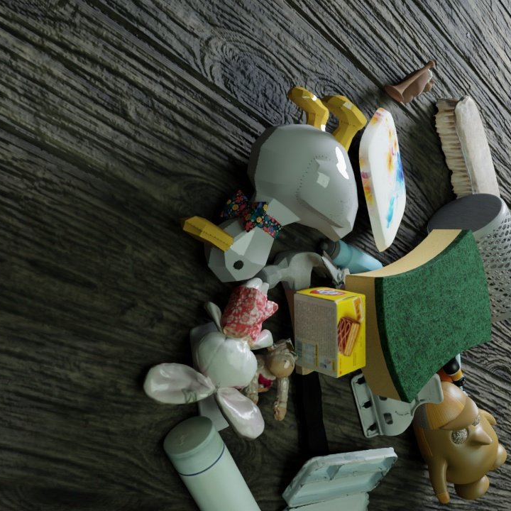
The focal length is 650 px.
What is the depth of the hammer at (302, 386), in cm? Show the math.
Edges: (315, 252), (305, 457)
Actual size parallel to the image plane ≈ 30.0 cm
Size in the image = √((315 − 305)² + (457 − 252)²) = 205 px
Distance = focal length × actual size / size in the image = 650 × 30.0 / 205 = 95.1 cm
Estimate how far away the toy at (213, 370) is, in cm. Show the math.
Edges: (254, 278), (253, 439)
Actual size parallel to the image plane ≈ 19.9 cm
Size in the image = √((254 − 253)² + (439 − 278)²) = 161 px
Distance = focal length × actual size / size in the image = 650 × 19.9 / 161 = 80.3 cm
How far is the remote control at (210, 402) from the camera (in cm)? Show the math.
Edges: (204, 324), (217, 430)
Actual size parallel to the image plane ≈ 13.9 cm
Size in the image = √((217 − 204)² + (430 − 324)²) = 107 px
Distance = focal length × actual size / size in the image = 650 × 13.9 / 107 = 84.4 cm
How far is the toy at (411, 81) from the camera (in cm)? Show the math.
Edges: (384, 90), (435, 62)
Actual size parallel to the image plane ≈ 9.3 cm
Size in the image = √((435 − 384)² + (90 − 62)²) = 58 px
Distance = focal length × actual size / size in the image = 650 × 9.3 / 58 = 104.2 cm
